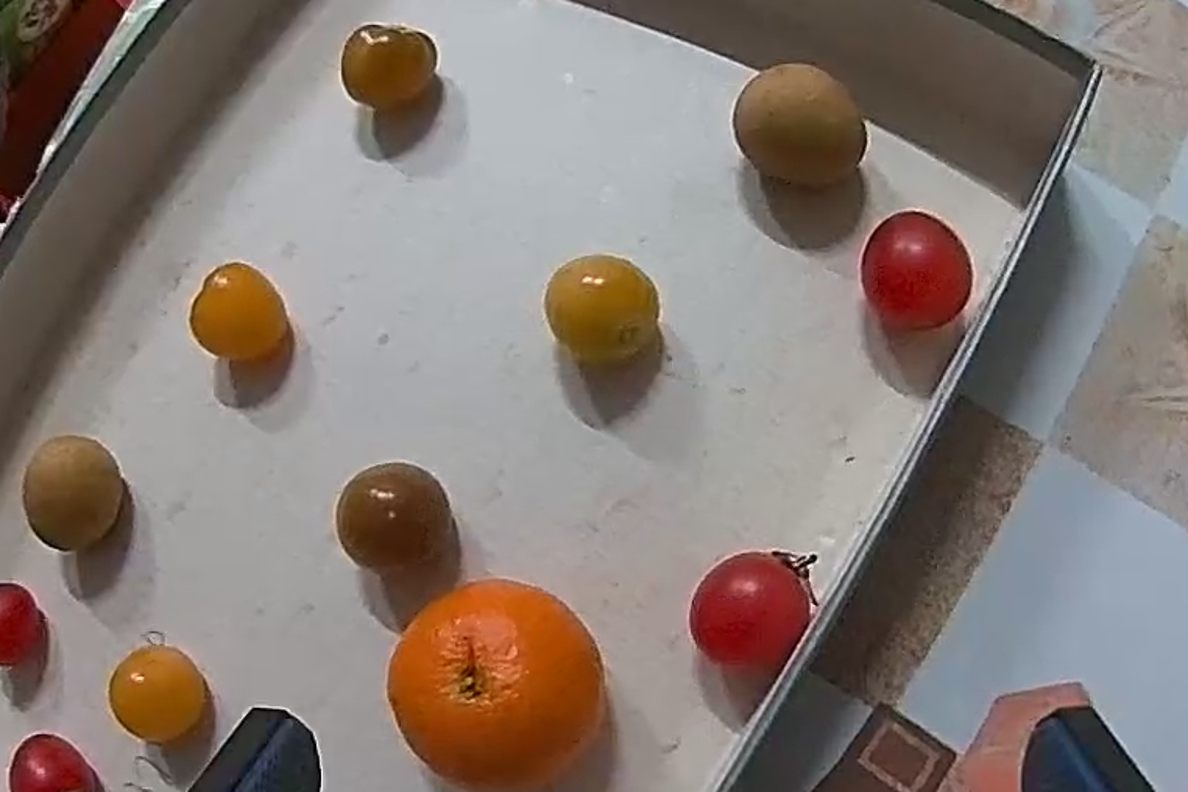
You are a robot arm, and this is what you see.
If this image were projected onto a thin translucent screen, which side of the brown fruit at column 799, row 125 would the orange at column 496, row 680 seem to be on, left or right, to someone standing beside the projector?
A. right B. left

B. left

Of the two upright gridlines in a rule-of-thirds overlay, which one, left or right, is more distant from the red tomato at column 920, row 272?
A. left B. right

A. left

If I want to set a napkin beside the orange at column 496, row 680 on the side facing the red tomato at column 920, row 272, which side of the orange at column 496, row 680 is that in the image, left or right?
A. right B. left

A. right

